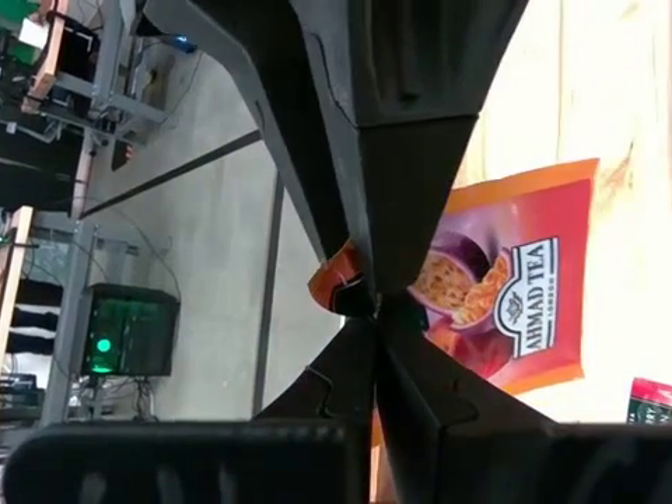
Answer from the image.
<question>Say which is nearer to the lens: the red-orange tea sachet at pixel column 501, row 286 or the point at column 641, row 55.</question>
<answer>The red-orange tea sachet at pixel column 501, row 286.</answer>
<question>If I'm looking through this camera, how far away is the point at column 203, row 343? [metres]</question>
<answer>2.428 metres.</answer>
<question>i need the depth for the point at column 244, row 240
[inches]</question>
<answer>90.8 inches.</answer>
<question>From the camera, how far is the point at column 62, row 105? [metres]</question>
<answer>3.091 metres.</answer>
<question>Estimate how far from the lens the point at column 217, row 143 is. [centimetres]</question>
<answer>268.3 centimetres.</answer>
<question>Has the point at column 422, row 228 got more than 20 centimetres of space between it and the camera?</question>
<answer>No.</answer>
